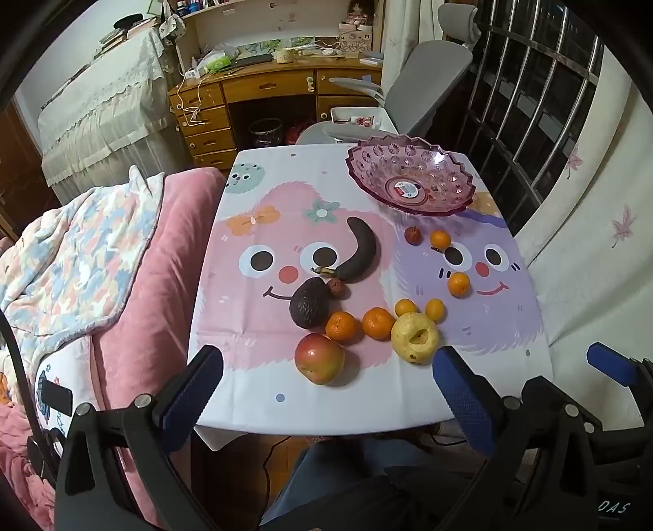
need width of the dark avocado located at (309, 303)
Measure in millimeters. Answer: 55mm
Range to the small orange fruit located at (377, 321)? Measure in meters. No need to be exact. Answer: 0.35m
